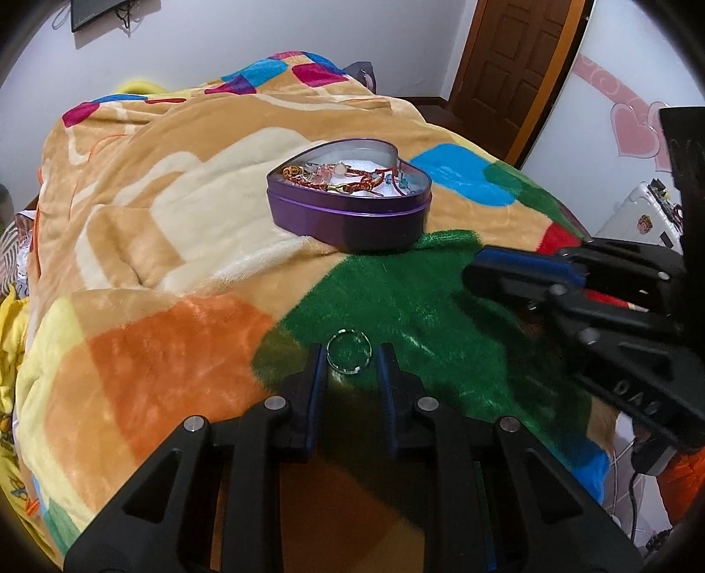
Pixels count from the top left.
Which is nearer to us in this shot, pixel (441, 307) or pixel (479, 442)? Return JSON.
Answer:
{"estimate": "pixel (479, 442)"}
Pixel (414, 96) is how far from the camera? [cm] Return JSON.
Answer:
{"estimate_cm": 163.8}
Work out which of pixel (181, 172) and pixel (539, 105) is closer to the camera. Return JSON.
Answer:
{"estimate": "pixel (181, 172)"}
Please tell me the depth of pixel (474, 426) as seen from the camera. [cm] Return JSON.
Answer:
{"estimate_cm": 6.9}
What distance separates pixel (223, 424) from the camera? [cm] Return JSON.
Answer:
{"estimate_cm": 6.9}
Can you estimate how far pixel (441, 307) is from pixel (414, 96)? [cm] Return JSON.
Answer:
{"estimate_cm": 210.5}
